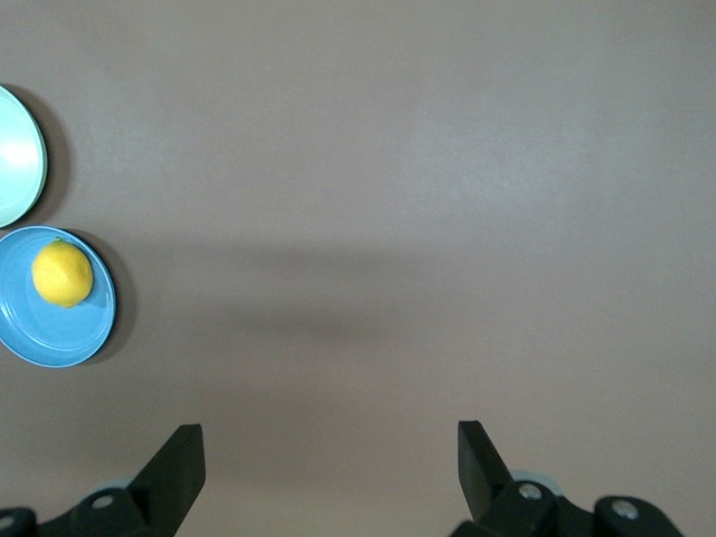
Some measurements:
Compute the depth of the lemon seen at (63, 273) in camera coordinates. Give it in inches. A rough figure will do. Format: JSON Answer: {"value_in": 21}
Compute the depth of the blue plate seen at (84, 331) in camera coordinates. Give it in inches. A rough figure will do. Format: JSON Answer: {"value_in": 24}
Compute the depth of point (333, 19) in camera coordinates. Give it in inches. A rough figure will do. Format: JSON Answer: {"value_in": 20}
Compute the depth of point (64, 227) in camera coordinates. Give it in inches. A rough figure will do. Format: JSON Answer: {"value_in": 23}
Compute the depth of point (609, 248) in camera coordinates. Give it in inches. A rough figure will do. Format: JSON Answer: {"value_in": 20}
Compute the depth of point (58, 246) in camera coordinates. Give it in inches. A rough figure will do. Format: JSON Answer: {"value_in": 22}
